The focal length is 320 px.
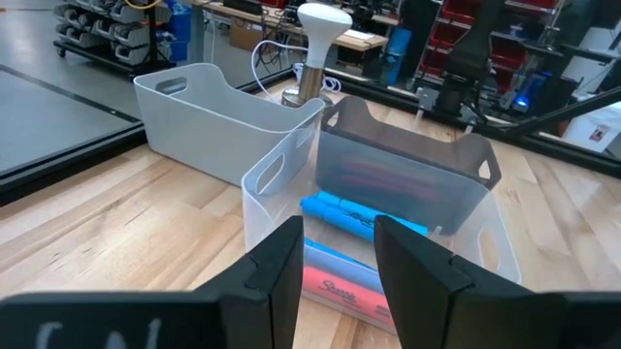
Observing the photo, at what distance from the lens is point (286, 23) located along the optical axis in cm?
204.9

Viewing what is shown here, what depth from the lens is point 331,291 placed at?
0.24 m

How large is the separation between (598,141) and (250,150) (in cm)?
419.1

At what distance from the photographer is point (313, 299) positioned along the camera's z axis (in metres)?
0.24

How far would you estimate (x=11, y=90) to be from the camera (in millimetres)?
2252

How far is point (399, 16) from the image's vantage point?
4.41 metres

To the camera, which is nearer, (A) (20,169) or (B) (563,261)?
(A) (20,169)

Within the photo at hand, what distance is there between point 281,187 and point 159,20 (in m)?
3.32

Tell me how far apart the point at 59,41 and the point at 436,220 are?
12.841 ft

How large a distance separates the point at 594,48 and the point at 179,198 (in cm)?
466.7

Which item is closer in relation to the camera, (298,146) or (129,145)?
(298,146)

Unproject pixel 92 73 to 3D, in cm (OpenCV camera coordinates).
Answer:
(-198.9, -93.8, 280.1)

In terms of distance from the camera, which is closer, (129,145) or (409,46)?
(129,145)

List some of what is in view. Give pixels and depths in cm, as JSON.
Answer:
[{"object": "pale grey bin", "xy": [214, 116], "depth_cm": 30.6}, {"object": "red marker", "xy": [335, 282], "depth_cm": 23.9}]

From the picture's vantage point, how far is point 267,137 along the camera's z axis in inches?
11.76

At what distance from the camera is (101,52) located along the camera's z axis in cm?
294.6

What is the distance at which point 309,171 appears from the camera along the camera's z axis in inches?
14.82

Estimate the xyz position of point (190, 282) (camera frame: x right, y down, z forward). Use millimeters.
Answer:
(-92, 79, 235)
